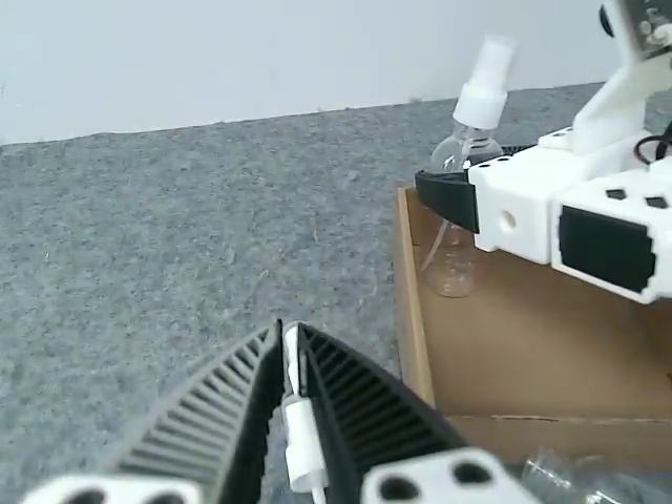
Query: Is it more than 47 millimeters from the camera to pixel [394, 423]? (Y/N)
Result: Y
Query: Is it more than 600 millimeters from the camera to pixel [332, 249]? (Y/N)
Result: N
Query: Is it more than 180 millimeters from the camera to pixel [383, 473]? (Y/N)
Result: N
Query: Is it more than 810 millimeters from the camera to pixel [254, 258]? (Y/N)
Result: N
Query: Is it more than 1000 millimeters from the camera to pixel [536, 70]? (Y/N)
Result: N
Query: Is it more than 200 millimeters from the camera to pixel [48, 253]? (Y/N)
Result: Y
